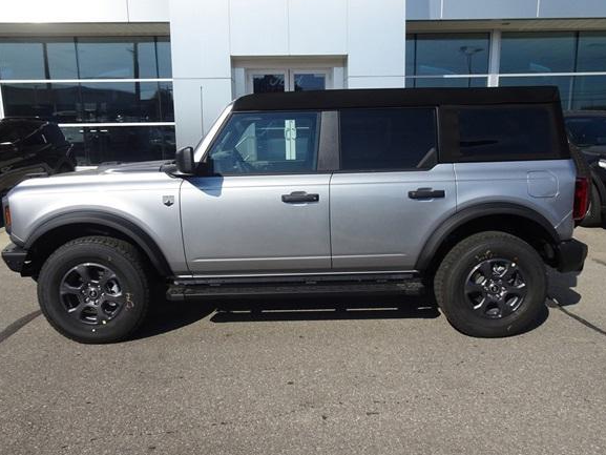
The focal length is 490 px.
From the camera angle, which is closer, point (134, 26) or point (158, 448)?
point (158, 448)

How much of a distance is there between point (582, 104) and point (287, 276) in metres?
12.8

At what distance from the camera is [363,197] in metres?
3.70

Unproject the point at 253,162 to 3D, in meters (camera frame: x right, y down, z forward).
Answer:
(-0.39, -0.51, 3.83)

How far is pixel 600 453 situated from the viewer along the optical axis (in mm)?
2508

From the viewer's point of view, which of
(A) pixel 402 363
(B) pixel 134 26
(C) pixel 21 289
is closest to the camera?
(A) pixel 402 363

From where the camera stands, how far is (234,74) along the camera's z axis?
1063 cm

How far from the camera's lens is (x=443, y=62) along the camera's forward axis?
12.7 m

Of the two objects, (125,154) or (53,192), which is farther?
(125,154)

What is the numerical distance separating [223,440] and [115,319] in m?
1.57

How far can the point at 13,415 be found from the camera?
2932 mm

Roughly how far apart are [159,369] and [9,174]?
21.3 ft

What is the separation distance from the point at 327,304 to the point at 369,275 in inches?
31.7

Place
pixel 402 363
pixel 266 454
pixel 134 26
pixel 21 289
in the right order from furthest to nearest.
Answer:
pixel 134 26
pixel 21 289
pixel 402 363
pixel 266 454

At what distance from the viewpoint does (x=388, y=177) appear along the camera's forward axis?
3745 mm

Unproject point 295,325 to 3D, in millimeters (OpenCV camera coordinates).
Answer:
(-62, 830, 4152)

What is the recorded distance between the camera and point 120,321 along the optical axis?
377 centimetres

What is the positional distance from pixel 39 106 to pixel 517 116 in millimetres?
12496

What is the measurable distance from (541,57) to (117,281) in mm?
13040

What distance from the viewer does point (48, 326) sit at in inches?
168

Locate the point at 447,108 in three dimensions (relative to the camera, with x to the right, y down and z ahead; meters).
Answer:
(1.14, -0.94, 3.83)

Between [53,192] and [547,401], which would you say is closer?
[547,401]

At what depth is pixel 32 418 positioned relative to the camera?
289 centimetres
